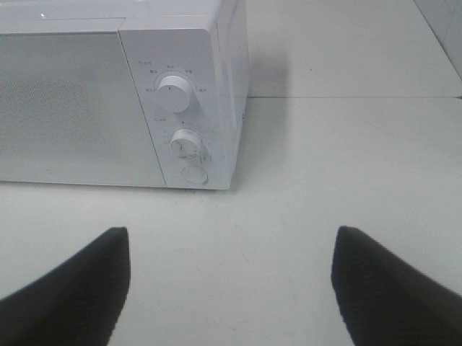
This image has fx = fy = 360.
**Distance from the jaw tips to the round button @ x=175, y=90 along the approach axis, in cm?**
about 27.5cm

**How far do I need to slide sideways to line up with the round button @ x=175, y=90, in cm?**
left 5.2cm

